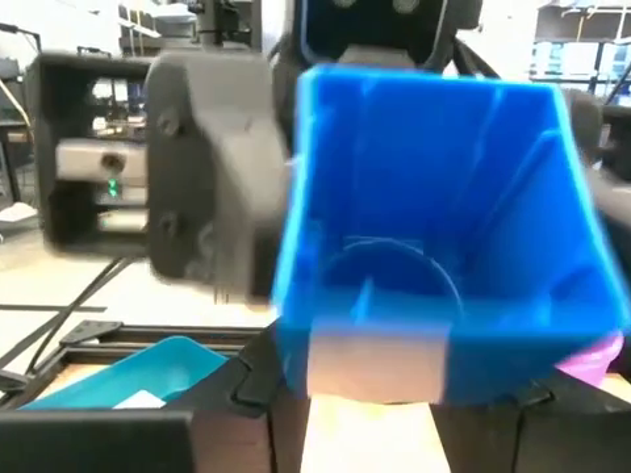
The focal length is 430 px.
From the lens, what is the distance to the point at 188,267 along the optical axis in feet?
0.365

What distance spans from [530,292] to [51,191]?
0.391 ft

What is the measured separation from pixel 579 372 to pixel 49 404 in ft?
1.533

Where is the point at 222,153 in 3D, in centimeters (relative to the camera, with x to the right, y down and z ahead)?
(-1.8, -1.6, 8.4)

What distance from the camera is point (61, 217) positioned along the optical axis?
0.121m

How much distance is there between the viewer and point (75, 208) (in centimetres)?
12.4

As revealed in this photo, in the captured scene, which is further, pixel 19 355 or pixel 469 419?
pixel 19 355

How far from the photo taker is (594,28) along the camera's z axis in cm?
415.7

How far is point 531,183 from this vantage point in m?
0.073

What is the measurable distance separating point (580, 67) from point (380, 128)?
5133 millimetres

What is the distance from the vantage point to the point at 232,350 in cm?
58.4

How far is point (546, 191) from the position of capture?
0.227 ft

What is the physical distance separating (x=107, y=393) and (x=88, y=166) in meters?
0.391

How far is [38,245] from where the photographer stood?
11.971ft

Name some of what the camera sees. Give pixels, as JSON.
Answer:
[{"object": "block", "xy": [450, 237]}]

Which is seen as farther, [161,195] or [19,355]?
[19,355]

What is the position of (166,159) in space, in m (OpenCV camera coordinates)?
(-0.036, -0.019, 0.104)

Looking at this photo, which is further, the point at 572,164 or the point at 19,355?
the point at 19,355
